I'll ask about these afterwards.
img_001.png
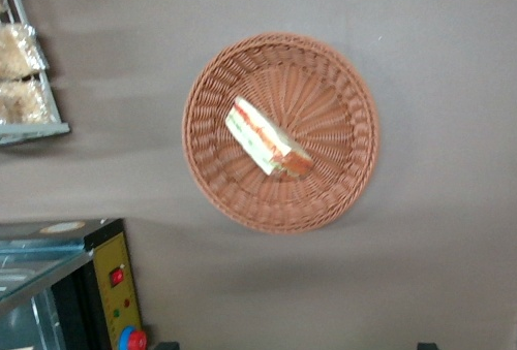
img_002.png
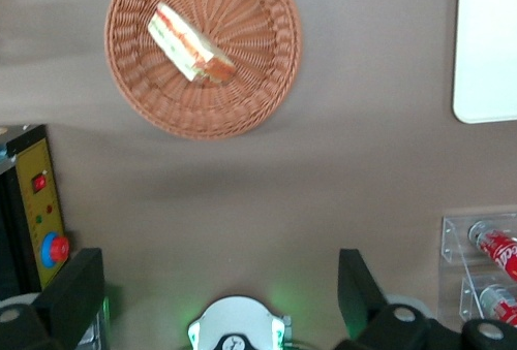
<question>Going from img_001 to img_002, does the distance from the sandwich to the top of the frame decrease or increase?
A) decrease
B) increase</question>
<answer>A) decrease</answer>
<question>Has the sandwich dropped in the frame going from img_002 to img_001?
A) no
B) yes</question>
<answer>B) yes</answer>
